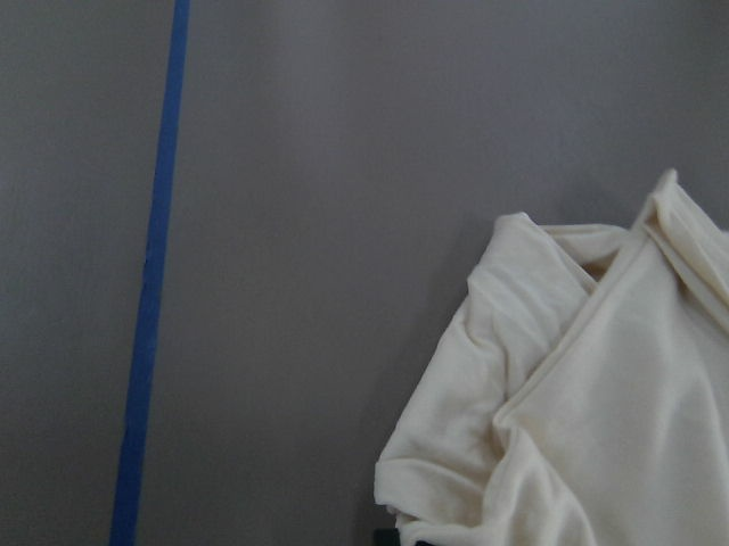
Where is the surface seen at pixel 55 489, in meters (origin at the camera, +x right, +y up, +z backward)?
(-0.131, -0.090, -0.223)

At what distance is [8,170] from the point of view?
305 millimetres

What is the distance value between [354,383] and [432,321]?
1.85 inches

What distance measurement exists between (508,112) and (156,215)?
0.21 meters

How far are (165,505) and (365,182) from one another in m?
0.18

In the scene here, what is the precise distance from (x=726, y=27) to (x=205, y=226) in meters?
0.34

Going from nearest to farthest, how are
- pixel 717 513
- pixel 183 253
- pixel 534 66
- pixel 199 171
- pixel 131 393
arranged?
pixel 717 513 → pixel 131 393 → pixel 183 253 → pixel 199 171 → pixel 534 66

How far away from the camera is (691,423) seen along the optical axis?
221mm

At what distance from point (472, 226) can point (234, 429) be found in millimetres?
151

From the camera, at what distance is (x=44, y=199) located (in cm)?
29.4

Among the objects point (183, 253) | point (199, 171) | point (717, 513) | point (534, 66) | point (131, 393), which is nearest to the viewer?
point (717, 513)

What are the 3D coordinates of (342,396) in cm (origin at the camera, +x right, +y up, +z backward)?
(-1.0, -5.3, -23.5)

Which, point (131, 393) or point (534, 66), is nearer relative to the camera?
point (131, 393)

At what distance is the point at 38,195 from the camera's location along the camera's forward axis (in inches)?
11.64

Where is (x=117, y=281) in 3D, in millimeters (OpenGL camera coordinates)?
(-125, -3, -267)

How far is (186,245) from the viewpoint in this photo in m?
0.28

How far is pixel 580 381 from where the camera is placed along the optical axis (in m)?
0.23

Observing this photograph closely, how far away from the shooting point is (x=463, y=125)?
0.30m

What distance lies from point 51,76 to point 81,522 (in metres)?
0.27

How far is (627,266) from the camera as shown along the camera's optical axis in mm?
253

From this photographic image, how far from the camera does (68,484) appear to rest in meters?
0.22

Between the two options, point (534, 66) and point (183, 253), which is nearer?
point (183, 253)

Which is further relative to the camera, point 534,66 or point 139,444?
point 534,66
